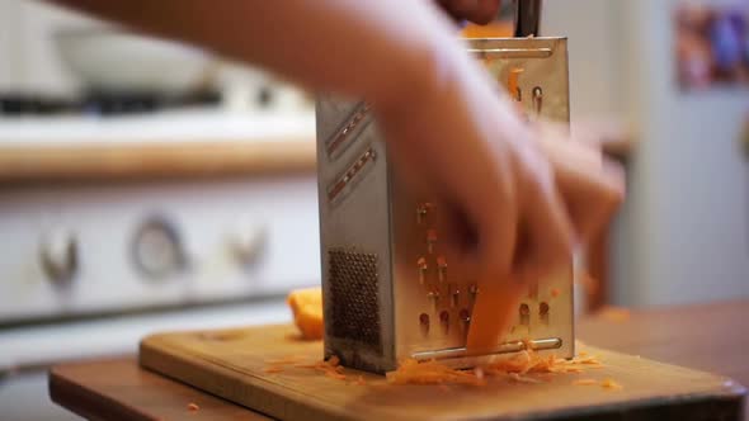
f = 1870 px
1. Tell me the actual length of the white bowl.
approximately 19.2 centimeters
2. The length of the pile of shredded carrot near <450, 375> is what?
approximately 21.6 centimeters
3. I need to know which is nearer the camera, the metal box grater near <405, 244> or the white bowl.
the metal box grater
